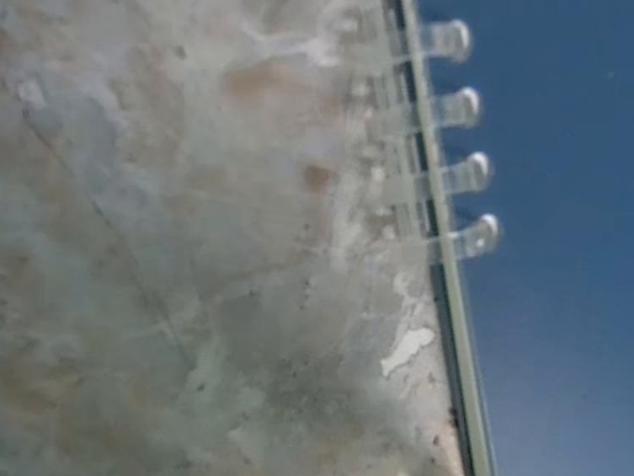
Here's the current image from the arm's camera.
<question>What depth does the camera see the spot at column 178, row 219 at? Roughly is fine.</question>
<answer>0.09m.</answer>
<question>I'd like to know the distance between the spot at column 427, row 270 and the spot at column 178, row 219. Roughly is fine.</question>
<answer>0.04m.</answer>
<question>Distance, the spot at column 99, row 331 to the spot at column 68, row 451? Roughly is fine.</question>
<answer>0.02m.</answer>
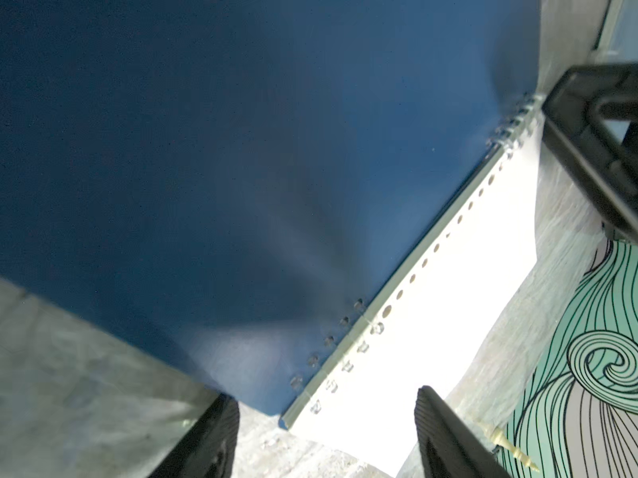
<question>What depth does the camera see the spot at column 634, row 96 at? Roughly is fine.</question>
<answer>0.09m.</answer>
<question>I'd like to know the distance between the spot at column 86, row 258 and the spot at column 465, row 249. Roughly is fine.</question>
<answer>0.17m.</answer>
<question>Distance, the spot at column 302, row 432 to the spot at column 433, row 330? Roughly is fine.</question>
<answer>0.10m.</answer>
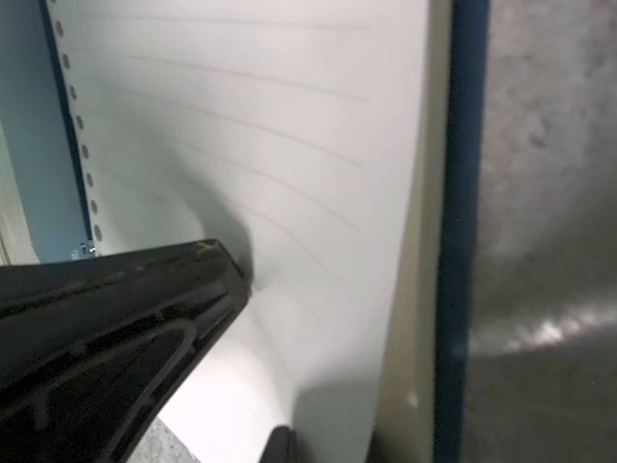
<question>What depth does the camera see the spot at column 308, row 333 at? Roughly is fine.</question>
<answer>0.11m.</answer>
<question>I'd like to know the distance between the spot at column 66, row 165 and the spot at column 308, row 333. Roughly is fine.</question>
<answer>0.13m.</answer>
<question>Distance, the spot at column 594, row 460 to the spot at column 323, row 208? Roughly is fine.</question>
<answer>0.05m.</answer>
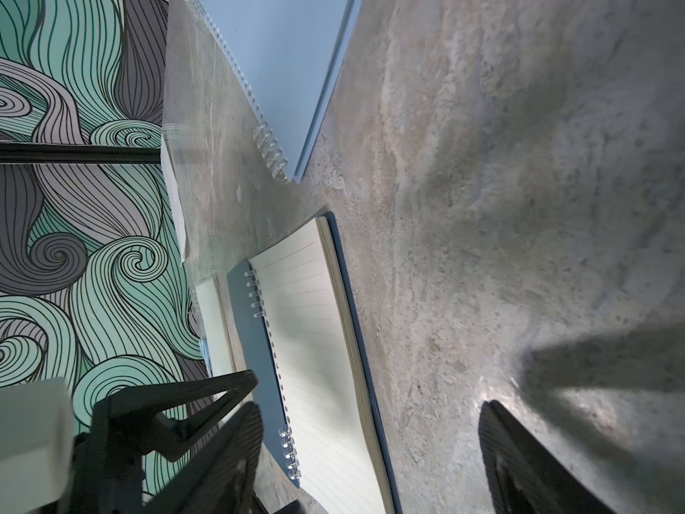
<question>What depth does the camera see the spot at column 375, row 425 at? Roughly is fine.</question>
<answer>0.16m.</answer>
<question>I'd like to know the distance between the spot at column 424, row 296 and the spot at column 187, row 118. Roughly is fine.</question>
<answer>0.46m.</answer>
<question>Distance, the spot at column 445, row 98 to the spot at column 375, row 425? Roughly is fine.</question>
<answer>0.16m.</answer>
